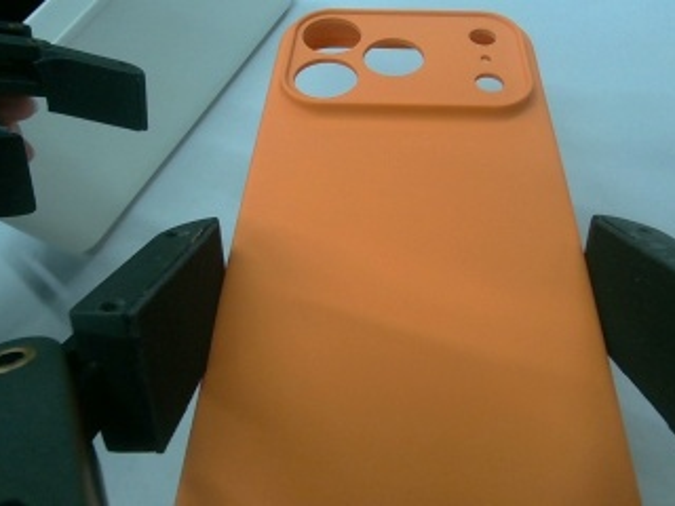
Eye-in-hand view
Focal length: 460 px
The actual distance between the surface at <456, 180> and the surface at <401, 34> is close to 53 millimetres.
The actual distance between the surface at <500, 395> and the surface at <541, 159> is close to 52 millimetres.
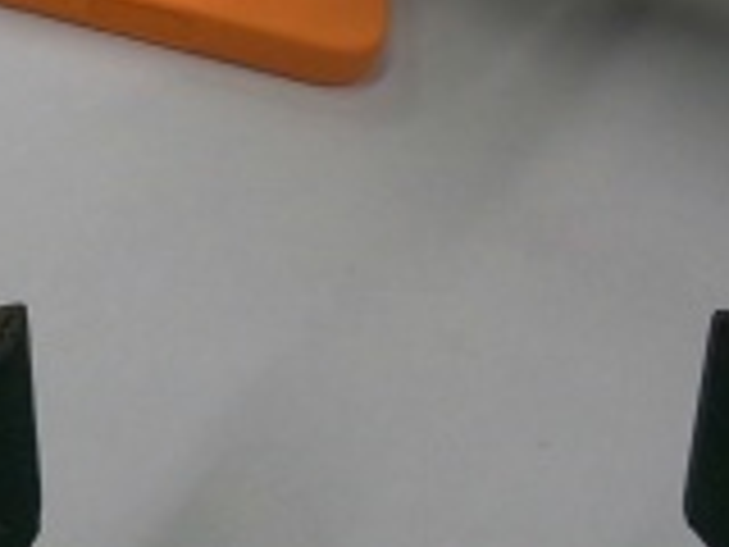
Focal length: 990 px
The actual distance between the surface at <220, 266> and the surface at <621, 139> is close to 116 millimetres.
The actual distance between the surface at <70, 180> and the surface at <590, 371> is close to 108 millimetres.
